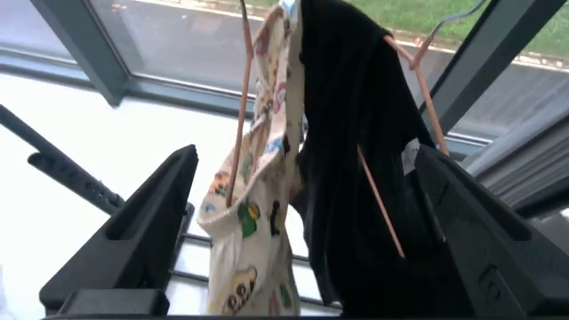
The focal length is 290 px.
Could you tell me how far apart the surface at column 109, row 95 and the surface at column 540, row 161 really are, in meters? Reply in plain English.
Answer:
That's roughly 1.70 m.
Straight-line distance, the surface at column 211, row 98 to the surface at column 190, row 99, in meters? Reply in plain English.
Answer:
I get 0.10 m.
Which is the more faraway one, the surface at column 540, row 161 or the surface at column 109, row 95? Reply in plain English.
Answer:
The surface at column 109, row 95 is further.
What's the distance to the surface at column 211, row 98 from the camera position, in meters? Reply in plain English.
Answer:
I'd say 1.38 m.
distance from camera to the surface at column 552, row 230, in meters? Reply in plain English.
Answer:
I'd say 1.19 m.
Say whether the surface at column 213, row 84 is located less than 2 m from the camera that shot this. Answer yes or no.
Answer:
yes
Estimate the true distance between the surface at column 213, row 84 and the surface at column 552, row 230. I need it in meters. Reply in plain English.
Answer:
Approximately 1.60 m.
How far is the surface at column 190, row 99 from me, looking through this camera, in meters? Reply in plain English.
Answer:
1.38 m or so.
